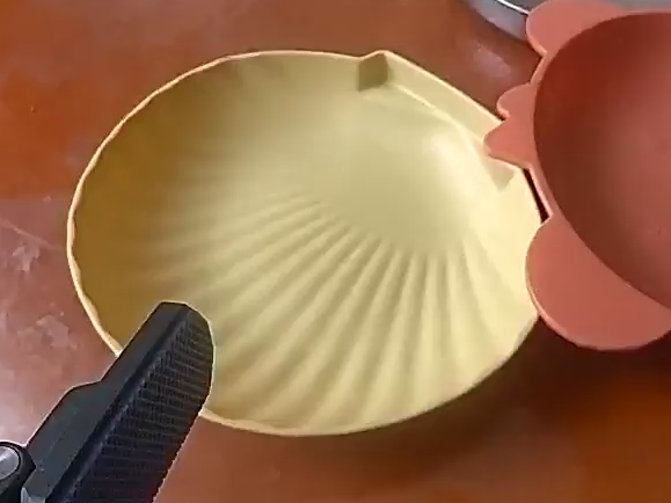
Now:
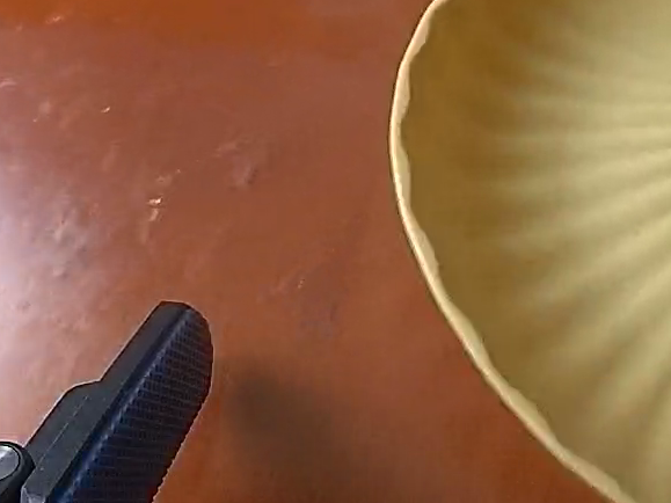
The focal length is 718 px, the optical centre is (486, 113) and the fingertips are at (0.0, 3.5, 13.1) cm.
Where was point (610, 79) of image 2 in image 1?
[249, 167]
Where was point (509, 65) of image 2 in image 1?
[168, 169]
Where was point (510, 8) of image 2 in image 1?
[166, 137]
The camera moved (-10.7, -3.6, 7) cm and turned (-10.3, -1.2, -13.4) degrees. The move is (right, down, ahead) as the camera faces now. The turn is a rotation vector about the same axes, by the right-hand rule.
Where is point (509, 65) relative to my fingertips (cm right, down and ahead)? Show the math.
Same point in image 1: (168, 169)
Lens distortion: too large to triangulate
Depth by eye ≈ 15.8 cm
Right of the camera = (x − centre x) × depth ÷ focal length = (509 − 486) × 15.8 ÷ 718 = 0.5 cm
Down from the camera = (y − centre y) × depth ÷ focal length = (65 − 113) × 15.8 ÷ 718 = -1.1 cm
Offset = (right, down, depth) − fingertips = (0.5, -1.1, 15.8) − (0.0, 3.5, 13.1) = (0.5, -4.6, 2.7) cm
Between the fingers? no
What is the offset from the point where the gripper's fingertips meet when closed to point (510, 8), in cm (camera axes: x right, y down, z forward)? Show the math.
Same point in image 1: (166, 137)
Lens distortion: too large to triangulate
Depth by eye ≈ 15.9 cm
Right of the camera = (x − centre x) × depth ÷ focal length = (510 − 486) × 15.9 ÷ 718 = 0.5 cm
Down from the camera = (y − centre y) × depth ÷ focal length = (8 − 113) × 15.9 ÷ 718 = -2.3 cm
Offset = (right, down, depth) − fingertips = (0.5, -2.3, 15.9) − (0.0, 3.5, 13.1) = (0.5, -5.8, 2.8) cm
Between the fingers? no
